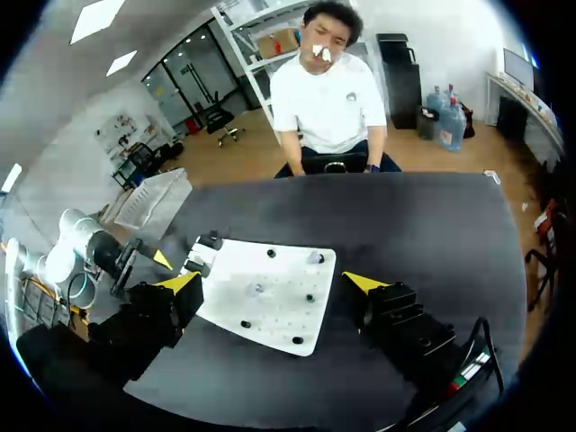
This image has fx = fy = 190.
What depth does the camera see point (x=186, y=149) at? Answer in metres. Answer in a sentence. The photo places point (x=186, y=149) at a depth of 3.56 m.
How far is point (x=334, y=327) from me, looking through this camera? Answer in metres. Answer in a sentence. Point (x=334, y=327) has a depth from the camera of 0.20 m.
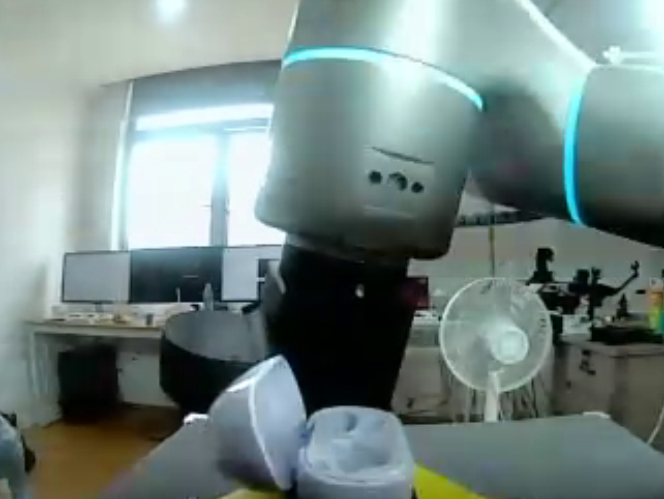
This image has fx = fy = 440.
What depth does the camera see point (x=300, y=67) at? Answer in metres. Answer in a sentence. The photo places point (x=300, y=67) at a depth of 0.17 m.
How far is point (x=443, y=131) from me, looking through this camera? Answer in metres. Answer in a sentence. Point (x=443, y=131) has a depth from the camera of 0.16 m.
